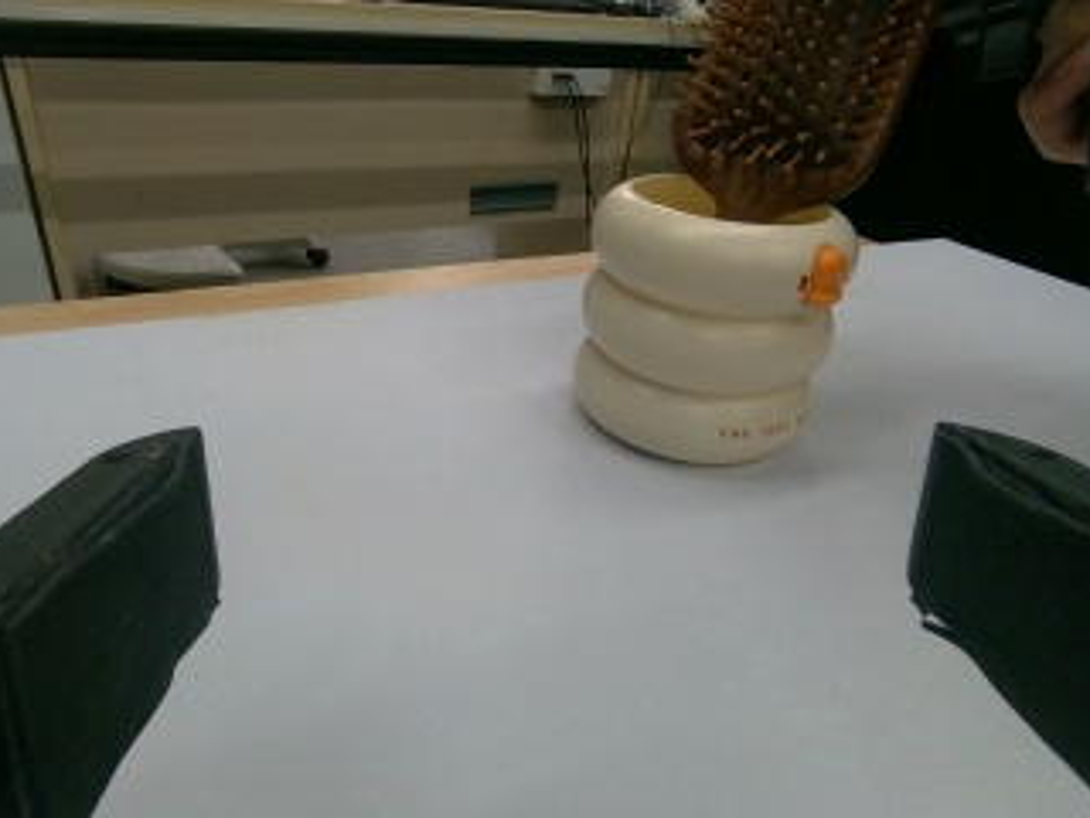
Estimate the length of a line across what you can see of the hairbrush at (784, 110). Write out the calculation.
Real size ≈ 8.0 cm
Edge pixels: (679, 110), (897, 110)
Apparent size = 897 - 679 = 218 px
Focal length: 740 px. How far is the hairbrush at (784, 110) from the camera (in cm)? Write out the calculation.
Depth = focal length * real size / apparent size = 740 * 8.0 / 218 = 27.2 cm
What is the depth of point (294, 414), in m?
0.320
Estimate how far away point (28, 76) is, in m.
1.145
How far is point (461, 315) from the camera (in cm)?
42.5
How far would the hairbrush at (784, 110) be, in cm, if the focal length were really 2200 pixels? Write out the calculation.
Depth = focal length * real size / apparent size = 2200 * 8.0 / 218 = 80.7 cm
